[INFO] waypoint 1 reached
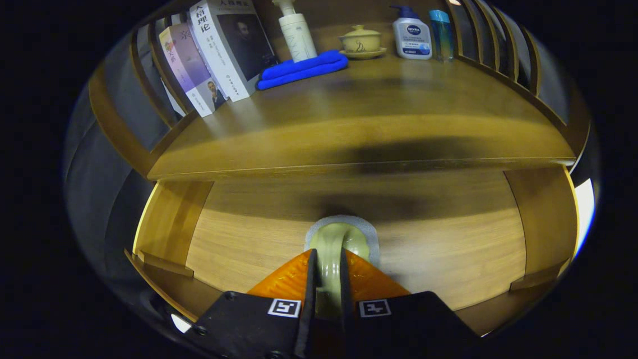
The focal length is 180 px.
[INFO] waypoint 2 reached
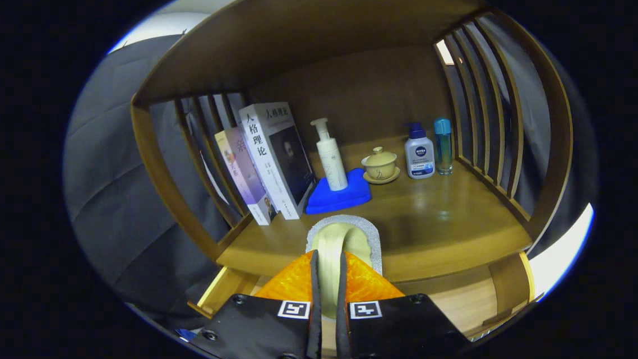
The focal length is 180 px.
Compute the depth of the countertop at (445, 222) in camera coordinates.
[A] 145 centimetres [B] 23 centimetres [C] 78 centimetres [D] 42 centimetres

B

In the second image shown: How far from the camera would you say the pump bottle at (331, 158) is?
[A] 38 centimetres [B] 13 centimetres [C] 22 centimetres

A

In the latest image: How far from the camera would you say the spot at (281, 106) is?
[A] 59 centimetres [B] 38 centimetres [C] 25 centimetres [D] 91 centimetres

B

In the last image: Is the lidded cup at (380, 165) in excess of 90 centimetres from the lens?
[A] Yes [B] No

B

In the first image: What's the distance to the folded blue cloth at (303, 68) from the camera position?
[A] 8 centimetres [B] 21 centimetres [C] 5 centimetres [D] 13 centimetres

B

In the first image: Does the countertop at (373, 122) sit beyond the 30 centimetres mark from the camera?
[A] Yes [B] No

B

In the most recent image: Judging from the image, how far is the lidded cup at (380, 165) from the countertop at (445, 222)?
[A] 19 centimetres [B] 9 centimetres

A

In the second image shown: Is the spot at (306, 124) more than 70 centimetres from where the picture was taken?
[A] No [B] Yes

A

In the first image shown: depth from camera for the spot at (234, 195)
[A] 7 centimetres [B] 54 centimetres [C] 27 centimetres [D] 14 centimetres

C

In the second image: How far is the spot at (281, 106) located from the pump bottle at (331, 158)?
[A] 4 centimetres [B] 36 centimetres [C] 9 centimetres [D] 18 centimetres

D

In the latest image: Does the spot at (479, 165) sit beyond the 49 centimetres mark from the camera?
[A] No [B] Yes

A

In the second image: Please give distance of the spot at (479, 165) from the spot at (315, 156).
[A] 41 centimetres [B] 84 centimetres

A

